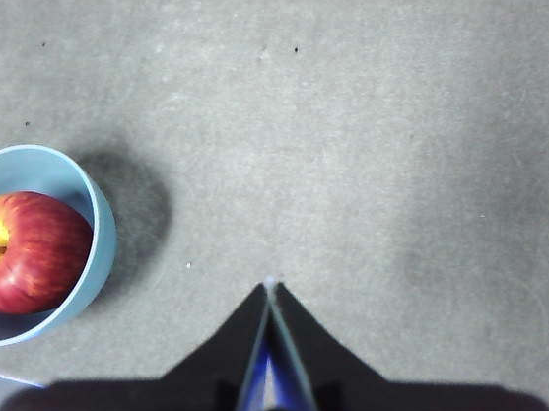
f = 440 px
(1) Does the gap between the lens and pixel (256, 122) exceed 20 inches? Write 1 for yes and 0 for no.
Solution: 0
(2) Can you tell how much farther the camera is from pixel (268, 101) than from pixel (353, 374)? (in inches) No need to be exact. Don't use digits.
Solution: Nine inches
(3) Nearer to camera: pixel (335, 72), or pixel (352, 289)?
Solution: Pixel (352, 289)
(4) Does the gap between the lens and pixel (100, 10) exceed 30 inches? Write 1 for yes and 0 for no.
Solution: 0
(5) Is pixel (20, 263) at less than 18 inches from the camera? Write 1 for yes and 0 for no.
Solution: 1
